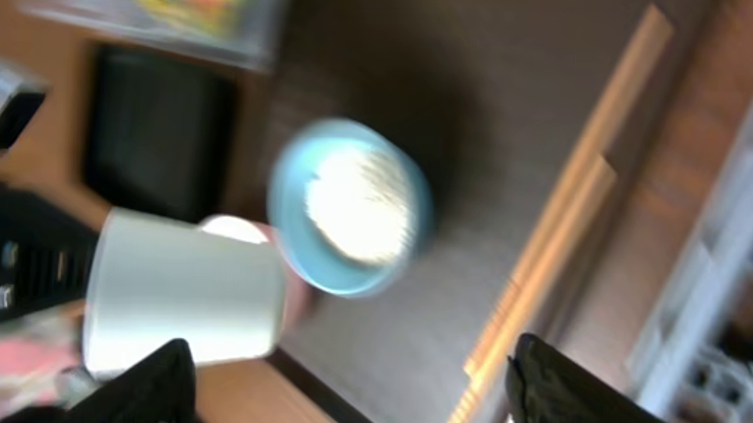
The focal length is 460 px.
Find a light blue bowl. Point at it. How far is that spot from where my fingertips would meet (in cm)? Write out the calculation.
Where the fingertips would meet: at (342, 377), depth: about 9.5 cm
Light blue bowl: at (337, 275), depth: about 34.1 cm
Ahead = object depth - fingertip depth = 34.1 - 9.5 = 24.6 cm
Right of the fingertips: about -0.4 cm
Down from the fingertips: about 1.5 cm
Distance = sqrt(ahead^2 + right^2 + down^2) = sqrt(24.6^2 + (-0.4)^2 + 1.5^2) = 24.6 cm
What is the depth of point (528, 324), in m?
0.284
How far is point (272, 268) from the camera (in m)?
0.240
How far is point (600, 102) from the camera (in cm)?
25.6
